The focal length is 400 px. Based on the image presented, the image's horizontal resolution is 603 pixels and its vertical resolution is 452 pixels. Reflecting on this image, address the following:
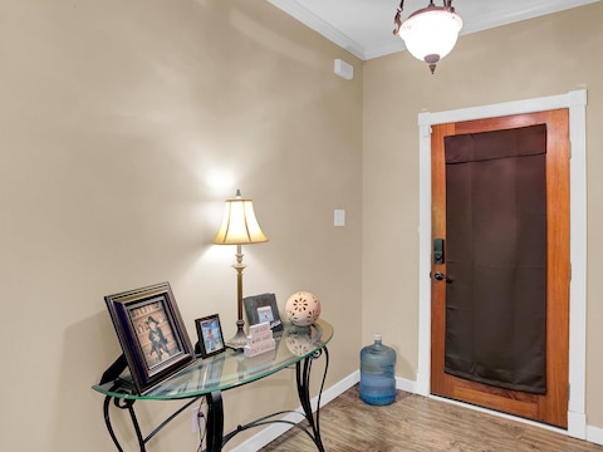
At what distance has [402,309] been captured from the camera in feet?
9.96

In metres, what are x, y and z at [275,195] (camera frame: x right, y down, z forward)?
(-0.15, -0.19, 2.49)

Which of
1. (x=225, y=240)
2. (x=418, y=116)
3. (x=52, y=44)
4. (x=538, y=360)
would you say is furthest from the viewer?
(x=418, y=116)

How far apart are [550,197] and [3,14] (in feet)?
9.10

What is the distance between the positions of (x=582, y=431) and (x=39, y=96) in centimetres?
319

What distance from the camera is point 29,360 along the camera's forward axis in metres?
1.52

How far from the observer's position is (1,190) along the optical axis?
4.75 ft

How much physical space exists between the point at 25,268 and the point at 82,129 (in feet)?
1.78

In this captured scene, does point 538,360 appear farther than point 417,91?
No

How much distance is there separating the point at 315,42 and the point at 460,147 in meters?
1.25

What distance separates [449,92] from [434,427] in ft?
7.44

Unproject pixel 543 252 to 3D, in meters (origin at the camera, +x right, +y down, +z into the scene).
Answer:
(1.53, 0.17, 2.42)

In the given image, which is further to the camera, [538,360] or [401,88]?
[401,88]

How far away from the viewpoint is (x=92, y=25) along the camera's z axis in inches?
65.3

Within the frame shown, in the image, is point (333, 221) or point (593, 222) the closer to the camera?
point (593, 222)

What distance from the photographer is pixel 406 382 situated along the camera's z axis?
303 cm

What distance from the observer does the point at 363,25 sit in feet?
9.08

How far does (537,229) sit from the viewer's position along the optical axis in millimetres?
2432

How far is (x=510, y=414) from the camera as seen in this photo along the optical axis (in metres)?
2.56

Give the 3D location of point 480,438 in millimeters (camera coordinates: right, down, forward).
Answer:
(1083, 1283, 2360)

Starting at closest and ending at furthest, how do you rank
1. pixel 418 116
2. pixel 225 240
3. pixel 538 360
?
pixel 225 240, pixel 538 360, pixel 418 116

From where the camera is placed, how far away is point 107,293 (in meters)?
1.72

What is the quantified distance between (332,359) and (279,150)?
1.56 m
